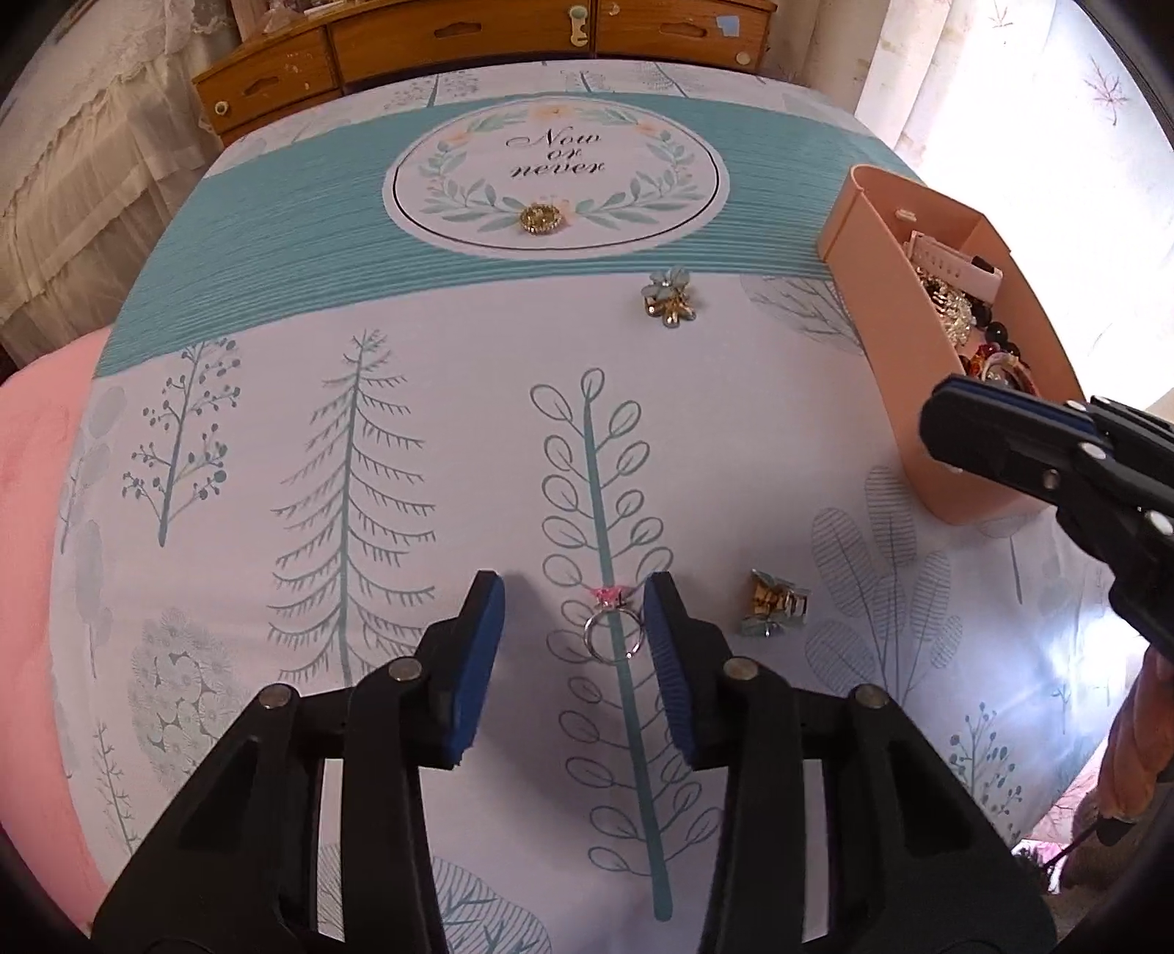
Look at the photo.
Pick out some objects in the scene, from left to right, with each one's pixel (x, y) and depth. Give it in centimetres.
round gold brooch: [537, 218]; 18.4 cm
small hair claw clip: [666, 297]; 16.7 cm
small hair claw clip: [778, 604]; 11.2 cm
pink storage box: [876, 210]; 13.7 cm

